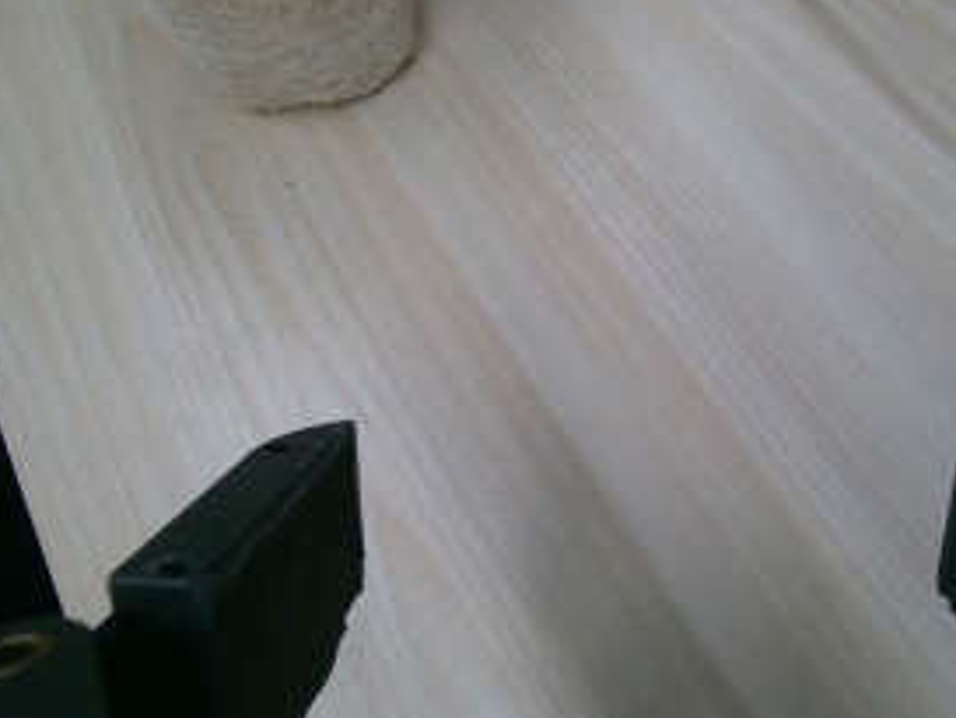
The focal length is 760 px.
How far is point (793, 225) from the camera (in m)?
0.158
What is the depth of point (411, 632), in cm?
14.6
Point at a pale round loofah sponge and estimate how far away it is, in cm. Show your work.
Pixel: (292, 47)
Edge pixels: (187, 49), (414, 49)
Span in the image = 414 − 187 = 227 px
Physical span ≈ 5.0 cm
Distance from the camera = focal length × physical span ÷ span in the image = 760 × 5.0 ÷ 227 = 16.7 cm
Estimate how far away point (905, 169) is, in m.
0.157
